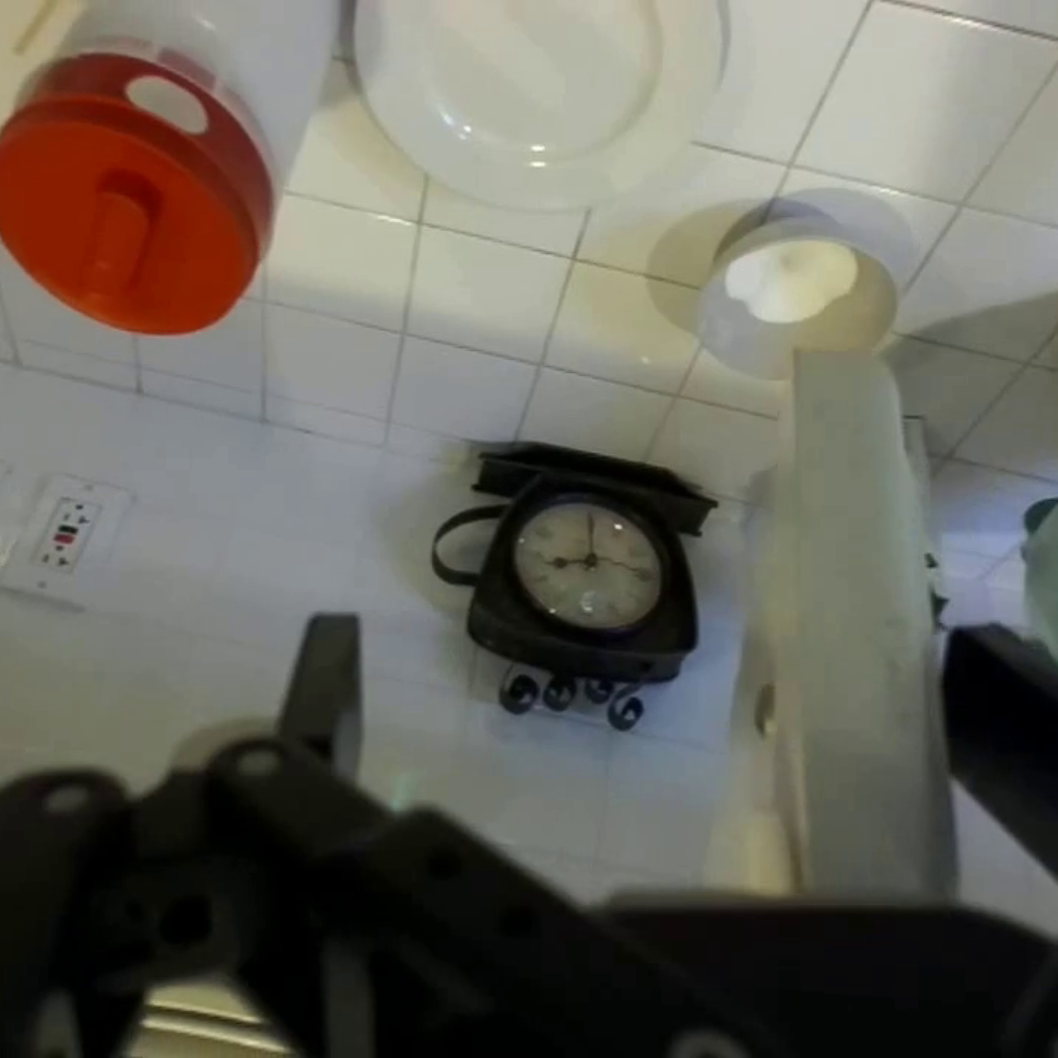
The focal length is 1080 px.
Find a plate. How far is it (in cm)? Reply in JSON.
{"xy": [542, 97], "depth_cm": 65.4}
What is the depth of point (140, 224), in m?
0.465
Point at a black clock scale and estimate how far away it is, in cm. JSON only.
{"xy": [582, 607], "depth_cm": 87.2}
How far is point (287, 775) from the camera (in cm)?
11.2
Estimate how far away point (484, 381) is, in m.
0.891
